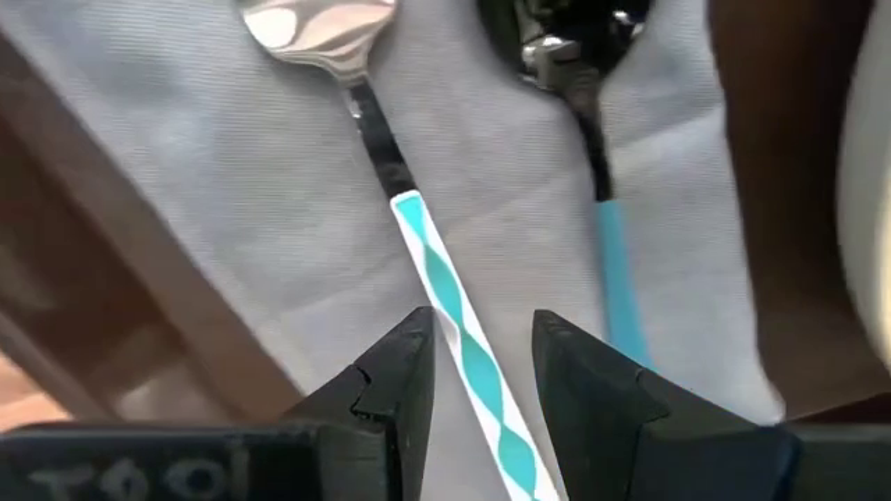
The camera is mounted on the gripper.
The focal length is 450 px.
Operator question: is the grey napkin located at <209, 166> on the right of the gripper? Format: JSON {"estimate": false}
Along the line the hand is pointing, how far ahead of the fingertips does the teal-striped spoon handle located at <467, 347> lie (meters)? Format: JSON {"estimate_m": 0.007}
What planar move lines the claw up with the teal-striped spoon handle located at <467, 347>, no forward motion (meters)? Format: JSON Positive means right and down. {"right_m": -0.005, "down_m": 0.008}
